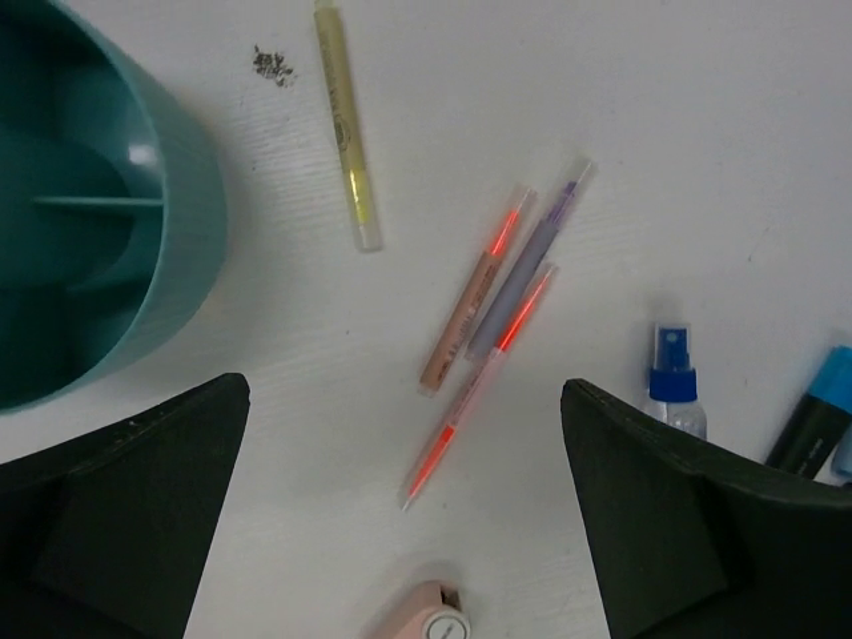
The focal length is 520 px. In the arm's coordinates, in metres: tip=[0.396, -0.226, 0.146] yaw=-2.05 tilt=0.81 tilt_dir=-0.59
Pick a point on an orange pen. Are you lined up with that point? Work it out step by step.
Orange pen: pixel (459, 412)
Spot straight below the gripper: (384, 341)
Offset right in the image ≈ 0.041 m
Offset up in the image ≈ -0.037 m
Image right, in the arm's axes = (cos(yaw), sin(yaw)) = (cos(-2.05), sin(-2.05)) = (-0.461, -0.887)
Image up, in the arm's axes = (-sin(yaw), cos(yaw)) = (0.887, -0.461)
Move = offset right · image right + offset up · image up = 0.041 · (-0.461, -0.887) + (-0.037) · (0.887, -0.461) = (-0.052, -0.019) m
New position = tip + move = (0.396, -0.226) + (-0.052, -0.019) = (0.344, -0.245) m
Distance to move = √((-0.052)² + (-0.019)²) = 0.055 m
Lined up (within 0.02 m)? 0.055 ≥ 0.02, so no
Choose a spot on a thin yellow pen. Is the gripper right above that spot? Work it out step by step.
Thin yellow pen: pixel (333, 36)
Spot straight below the gripper: (384, 341)
Offset right in the image ≈ -0.026 m
Offset up in the image ≈ 0.149 m
Image right, in the arm's axes = (cos(yaw), sin(yaw)) = (cos(-2.05), sin(-2.05)) = (-0.461, -0.887)
Image up, in the arm's axes = (-sin(yaw), cos(yaw)) = (0.887, -0.461)
Move = offset right · image right + offset up · image up = -0.026 · (-0.461, -0.887) + 0.149 · (0.887, -0.461) = (0.144, -0.046) m
New position = tip + move = (0.396, -0.226) + (0.144, -0.046) = (0.540, -0.272) m
Distance to move = √(0.144² + (-0.046)²) = 0.151 m
Lined up (within 0.02 m)? 0.151 ≥ 0.02, so no
